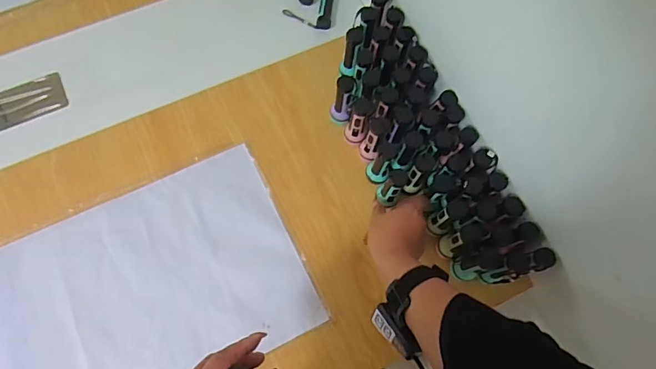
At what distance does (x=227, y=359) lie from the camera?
36.6 cm

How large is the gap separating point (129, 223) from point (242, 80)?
28.9 cm

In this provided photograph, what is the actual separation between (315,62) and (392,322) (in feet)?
1.45

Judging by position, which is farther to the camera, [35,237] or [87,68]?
[87,68]

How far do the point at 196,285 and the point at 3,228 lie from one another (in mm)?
299

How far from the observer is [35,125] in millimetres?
697

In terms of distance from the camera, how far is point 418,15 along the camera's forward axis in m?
0.65

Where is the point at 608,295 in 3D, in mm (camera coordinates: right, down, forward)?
(323, 128, 495)

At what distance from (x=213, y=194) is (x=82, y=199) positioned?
0.655ft

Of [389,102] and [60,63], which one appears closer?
[389,102]

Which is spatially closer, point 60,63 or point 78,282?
point 78,282

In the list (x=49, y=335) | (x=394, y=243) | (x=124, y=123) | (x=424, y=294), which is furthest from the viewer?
(x=124, y=123)

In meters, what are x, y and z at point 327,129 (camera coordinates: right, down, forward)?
(0.000, -0.088, 0.695)

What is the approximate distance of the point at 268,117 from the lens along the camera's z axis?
0.70 meters

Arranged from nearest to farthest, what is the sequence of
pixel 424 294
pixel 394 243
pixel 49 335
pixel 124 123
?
pixel 424 294 → pixel 394 243 → pixel 49 335 → pixel 124 123

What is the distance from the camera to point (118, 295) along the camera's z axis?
60.4 centimetres

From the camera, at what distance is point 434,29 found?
635 mm

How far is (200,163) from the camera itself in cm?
67.2

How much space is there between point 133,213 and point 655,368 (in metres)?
0.69

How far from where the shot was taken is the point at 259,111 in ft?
2.31

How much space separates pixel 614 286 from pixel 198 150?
585 mm

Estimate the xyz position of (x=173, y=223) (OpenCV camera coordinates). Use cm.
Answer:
(-23.0, 5.8, 63.9)

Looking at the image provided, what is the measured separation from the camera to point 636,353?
0.48 m
